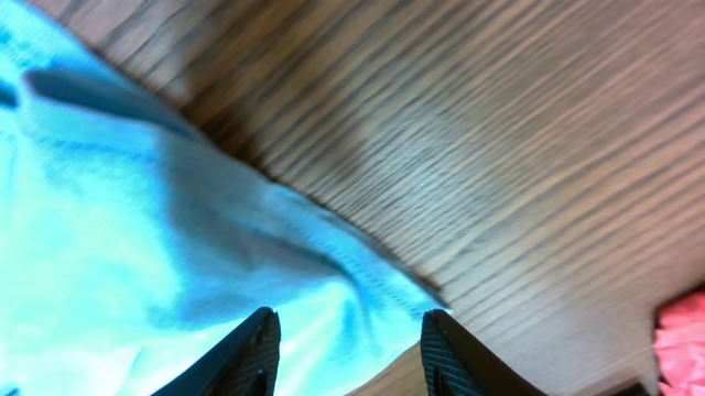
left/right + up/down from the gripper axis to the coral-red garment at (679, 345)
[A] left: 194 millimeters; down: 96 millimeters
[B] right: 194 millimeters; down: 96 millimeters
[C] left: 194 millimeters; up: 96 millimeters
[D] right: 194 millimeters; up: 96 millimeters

B

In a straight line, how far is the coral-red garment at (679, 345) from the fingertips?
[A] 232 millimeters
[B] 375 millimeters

A

